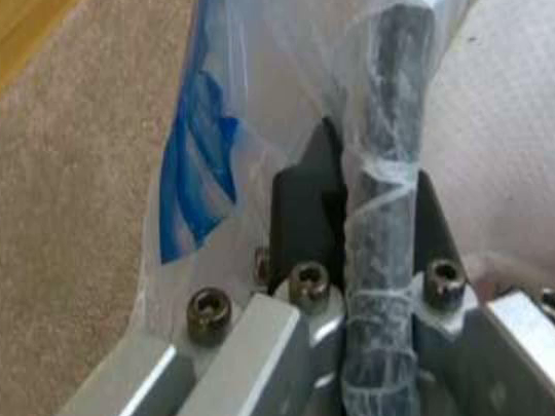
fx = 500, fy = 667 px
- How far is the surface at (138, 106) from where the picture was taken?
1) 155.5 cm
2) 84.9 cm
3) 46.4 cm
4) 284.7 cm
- 3) 46.4 cm
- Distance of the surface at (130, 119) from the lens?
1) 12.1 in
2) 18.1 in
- 2) 18.1 in
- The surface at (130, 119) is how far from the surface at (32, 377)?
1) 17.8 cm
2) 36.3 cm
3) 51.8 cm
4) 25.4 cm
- 1) 17.8 cm
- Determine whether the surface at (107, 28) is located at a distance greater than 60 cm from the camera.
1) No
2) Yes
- 1) No
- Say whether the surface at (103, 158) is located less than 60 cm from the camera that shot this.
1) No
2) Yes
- 2) Yes
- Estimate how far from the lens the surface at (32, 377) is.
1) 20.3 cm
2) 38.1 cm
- 2) 38.1 cm
